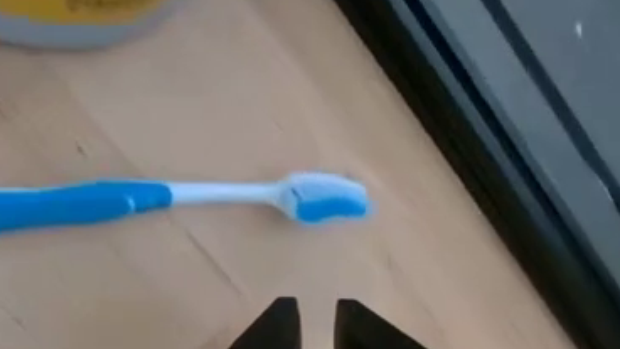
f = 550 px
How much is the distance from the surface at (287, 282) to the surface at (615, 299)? 149 millimetres.
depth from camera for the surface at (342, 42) 201 millimetres.
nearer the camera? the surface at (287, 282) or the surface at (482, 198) The surface at (287, 282).
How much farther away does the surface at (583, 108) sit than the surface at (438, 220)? 1517 millimetres.
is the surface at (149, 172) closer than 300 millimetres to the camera Yes.
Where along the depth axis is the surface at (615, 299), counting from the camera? 233 millimetres.
